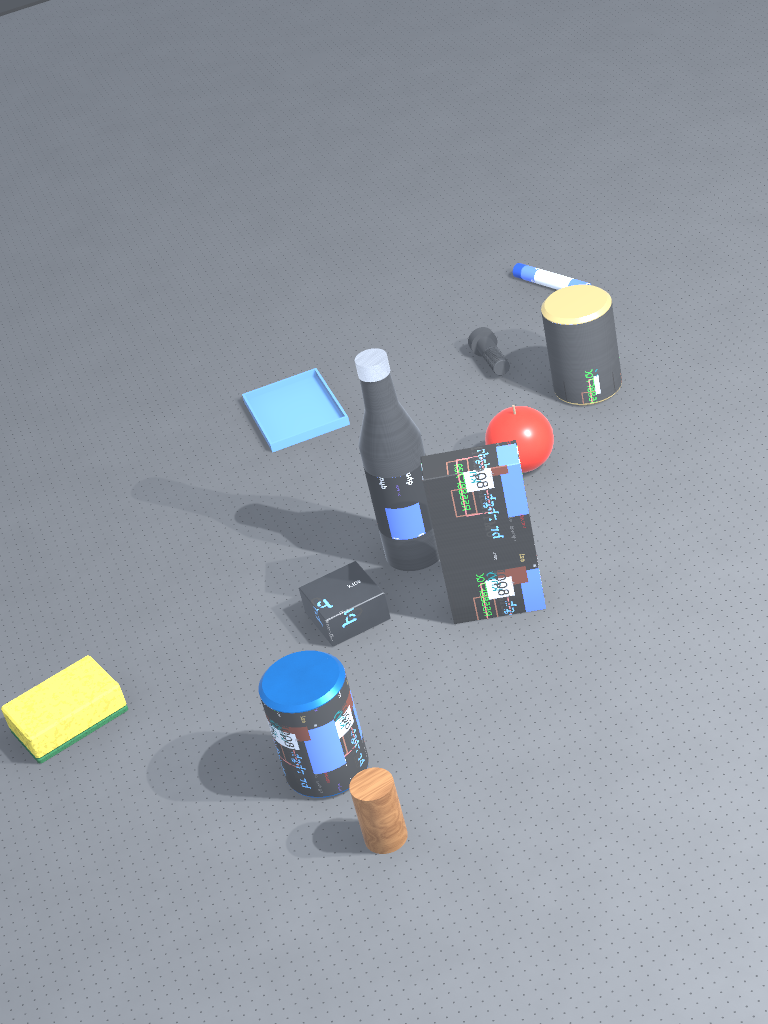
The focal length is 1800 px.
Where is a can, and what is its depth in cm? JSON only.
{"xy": [313, 723], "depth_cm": 148.0}
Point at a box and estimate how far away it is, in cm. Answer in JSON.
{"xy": [344, 603], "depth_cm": 168.3}
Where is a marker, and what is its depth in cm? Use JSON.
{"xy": [544, 277], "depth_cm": 211.6}
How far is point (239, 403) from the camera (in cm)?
205.3
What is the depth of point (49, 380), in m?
2.174
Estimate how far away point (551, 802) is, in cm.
148.4
